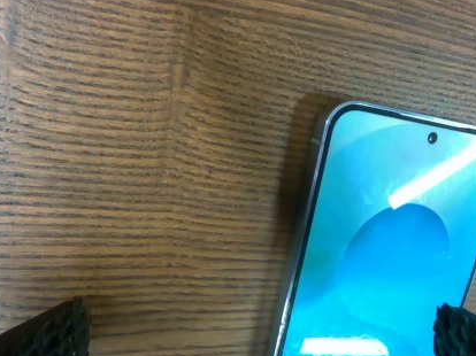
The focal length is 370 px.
Q1. Relative to the hand, does the phone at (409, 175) fall on the left or right?
A1. For the phone, it's right.

Q2. how about the phone, up or down from the gripper axis in the gripper cam?
A2. Shift up, then it points at the phone.

Q3. What forward distance along the approach axis separates the fingertips from the phone?
A3. About 3.1 cm, forward only.

